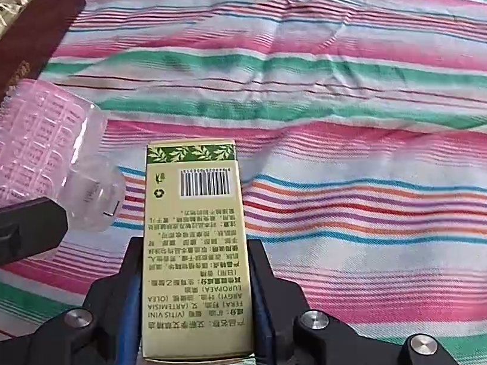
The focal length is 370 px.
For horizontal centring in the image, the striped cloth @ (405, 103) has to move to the left.
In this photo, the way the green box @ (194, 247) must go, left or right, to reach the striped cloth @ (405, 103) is right.
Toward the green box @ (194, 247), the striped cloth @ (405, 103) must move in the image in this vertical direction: down.
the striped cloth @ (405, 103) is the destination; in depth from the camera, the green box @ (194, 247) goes farther
